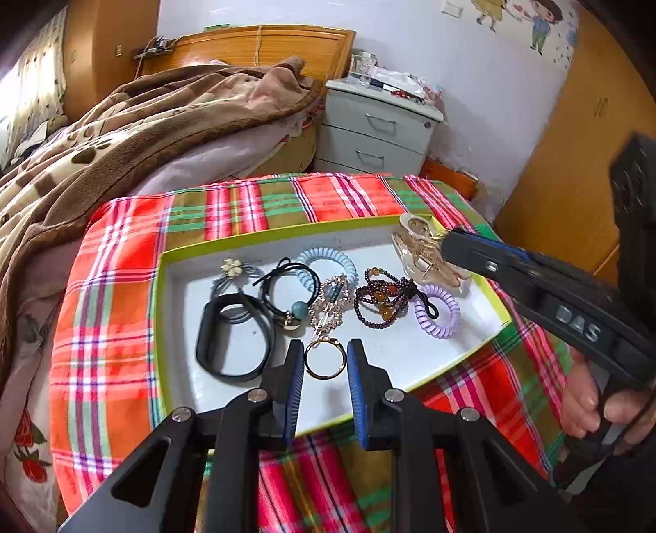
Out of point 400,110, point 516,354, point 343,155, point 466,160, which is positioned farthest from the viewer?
point 466,160

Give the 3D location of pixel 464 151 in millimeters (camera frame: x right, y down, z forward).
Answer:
(712, -662, 1015)

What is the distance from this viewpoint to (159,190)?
344mm

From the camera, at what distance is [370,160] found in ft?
2.67

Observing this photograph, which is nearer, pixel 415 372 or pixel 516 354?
pixel 415 372

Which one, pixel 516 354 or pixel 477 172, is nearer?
pixel 516 354

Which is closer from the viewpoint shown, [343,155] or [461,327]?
[461,327]

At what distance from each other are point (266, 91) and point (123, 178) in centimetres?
53.8

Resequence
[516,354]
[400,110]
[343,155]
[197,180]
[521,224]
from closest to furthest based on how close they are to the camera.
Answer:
[516,354] → [197,180] → [400,110] → [343,155] → [521,224]

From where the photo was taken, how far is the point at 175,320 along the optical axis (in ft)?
0.55

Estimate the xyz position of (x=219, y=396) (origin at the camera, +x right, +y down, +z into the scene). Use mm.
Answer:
(-69, 75, 144)

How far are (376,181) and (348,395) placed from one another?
297mm

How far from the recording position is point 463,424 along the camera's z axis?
0.194 feet

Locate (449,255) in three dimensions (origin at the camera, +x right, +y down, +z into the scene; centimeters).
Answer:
(7.6, -1.6, 13.8)

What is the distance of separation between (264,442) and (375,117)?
886 mm

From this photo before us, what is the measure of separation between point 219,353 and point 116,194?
13.82 inches

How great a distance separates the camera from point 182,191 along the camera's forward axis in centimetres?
26.3

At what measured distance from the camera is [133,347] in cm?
14.8

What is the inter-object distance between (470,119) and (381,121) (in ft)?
2.06

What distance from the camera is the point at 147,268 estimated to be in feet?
0.63

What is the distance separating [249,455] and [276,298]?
15.0 centimetres

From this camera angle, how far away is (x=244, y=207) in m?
0.26

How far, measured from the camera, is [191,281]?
19.3cm
